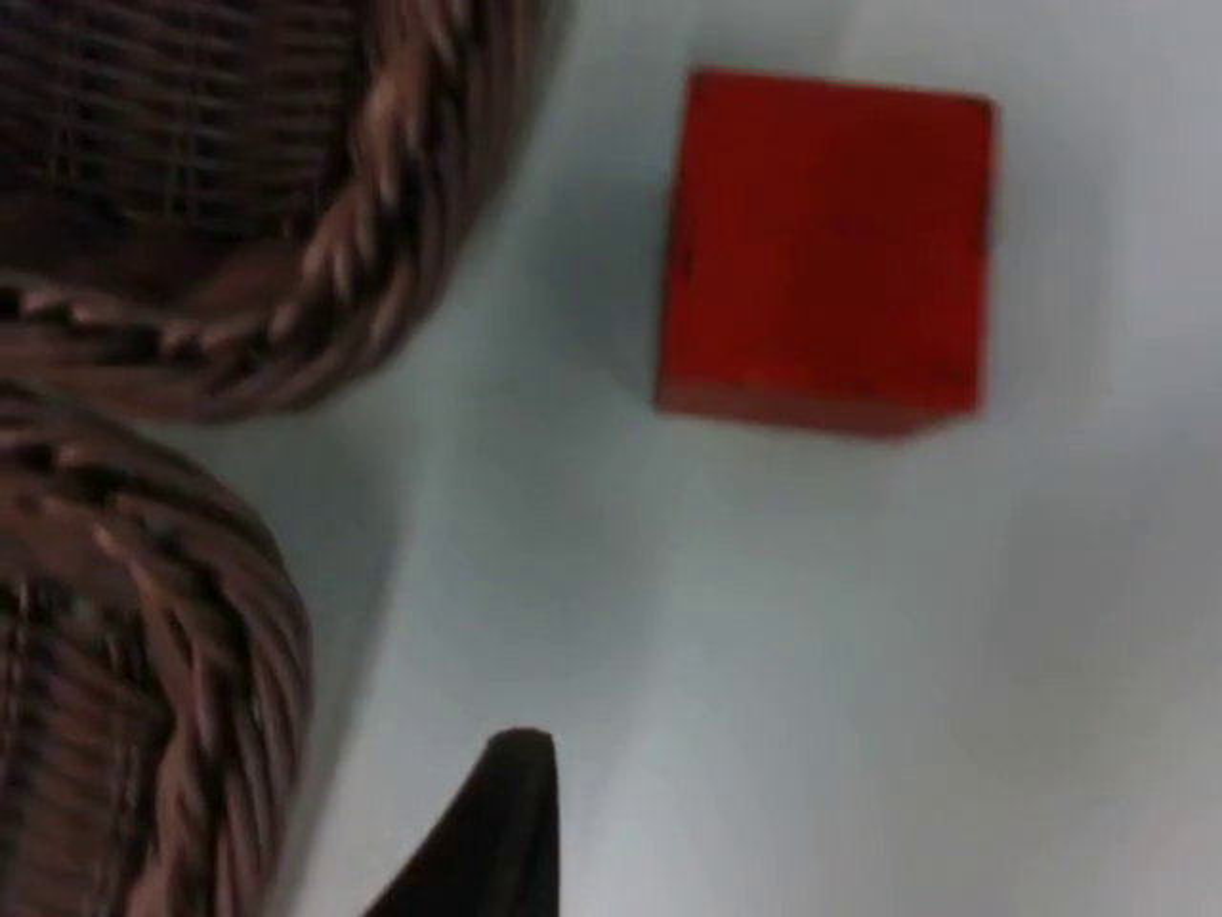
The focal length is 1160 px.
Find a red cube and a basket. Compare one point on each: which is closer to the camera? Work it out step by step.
Red cube: pixel (829, 266), depth ≈ 18.4 cm
Basket: pixel (243, 182), depth ≈ 22.2 cm
Comparison: 18.4 < 22.2
Answer: red cube
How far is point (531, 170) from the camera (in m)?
0.24
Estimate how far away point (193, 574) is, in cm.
16.0
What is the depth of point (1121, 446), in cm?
23.1
